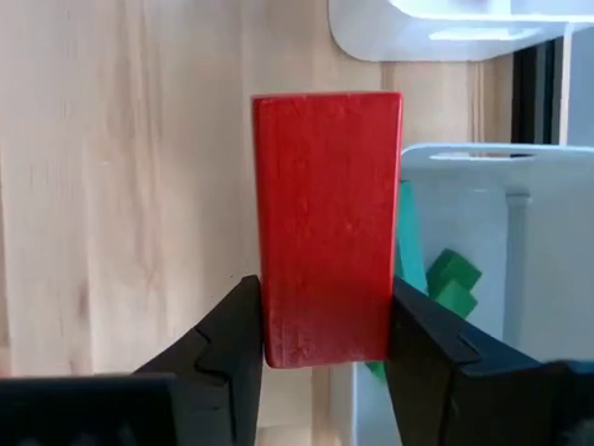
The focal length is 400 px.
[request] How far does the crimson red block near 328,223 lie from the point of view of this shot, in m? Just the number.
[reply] 0.082
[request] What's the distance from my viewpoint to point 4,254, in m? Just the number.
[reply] 0.217
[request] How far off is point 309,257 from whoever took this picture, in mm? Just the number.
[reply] 83
